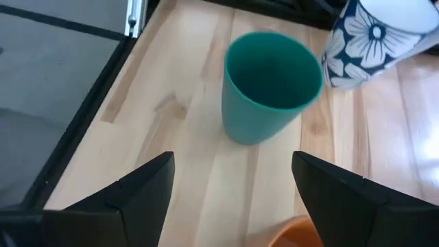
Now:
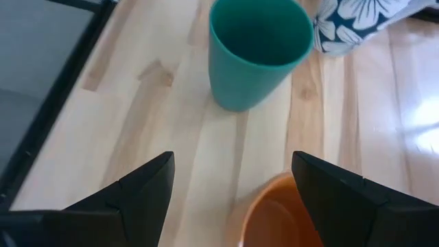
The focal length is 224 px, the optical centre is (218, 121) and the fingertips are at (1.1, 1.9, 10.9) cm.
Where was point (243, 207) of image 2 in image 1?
[257, 244]
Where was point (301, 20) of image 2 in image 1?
[311, 65]
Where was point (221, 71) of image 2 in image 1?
[233, 109]
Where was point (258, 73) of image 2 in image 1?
[268, 114]
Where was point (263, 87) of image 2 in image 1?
[274, 126]
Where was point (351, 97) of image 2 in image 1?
[361, 130]
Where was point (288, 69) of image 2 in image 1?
[298, 111]
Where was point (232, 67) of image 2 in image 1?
[245, 108]
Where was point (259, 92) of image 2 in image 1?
[269, 130]
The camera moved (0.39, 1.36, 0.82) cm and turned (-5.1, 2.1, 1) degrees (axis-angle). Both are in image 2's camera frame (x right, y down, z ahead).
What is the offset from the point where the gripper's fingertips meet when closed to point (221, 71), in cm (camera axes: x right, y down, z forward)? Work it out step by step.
Match in image 1: (233, 109)
Lens distortion: small
With the camera's turn undone = (233, 109) rotated by (5.1, -2.1, -1) degrees = (224, 89)
Shift in y = 89 − 71 = 18 px
Pixels from centre = 89 − 121 = -32 px
Depth = (focal length × move down − pixels from centre × move ahead) / shift = (224 × 1.36 − (-32) × 0.82) / 18 = (304.64 − (-26.24)) / 18 = 330.88 / 18 = 18.4 cm
Right of the camera = (x − centre x) × depth / focal length = (221 − 218) × 18.4 / 224 = 0.2 cm
Down from the camera = (y − centre y) × depth / focal length = (71 − 121) × 18.4 / 224 = -4.1 cm
From the fingertips = (right, down, depth) − fingertips = (0.2, -4.1, 18.4) − (1.1, 1.9, 10.9) = (-0.9, -6.0, 7.5) cm
Between the fingers? no
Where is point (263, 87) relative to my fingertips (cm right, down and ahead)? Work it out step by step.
Match in image 1: (274, 126)
Lens distortion: small
With the camera's turn undone = (274, 126) rotated by (5.1, -2.1, -1) degrees = (265, 105)
Shift in y = 105 − 87 = 18 px
Pixels from centre = 105 − 121 = -16 px
Depth = (focal length × move down − pixels from centre × move ahead) / shift = (224 × 1.36 − (-16) × 0.82) / 18 = (304.64 − (-13.12)) / 18 = 317.76 / 18 = 17.7 cm
Right of the camera = (x − centre x) × depth / focal length = (263 − 218) × 17.7 / 224 = 3.6 cm
Down from the camera = (y − centre y) × depth / focal length = (87 − 121) × 17.7 / 224 = -2.7 cm
From the fingertips = (right, down, depth) − fingertips = (3.6, -2.7, 17.7) − (1.1, 1.9, 10.9) = (2.5, -4.6, 6.8) cm
Between the fingers? no
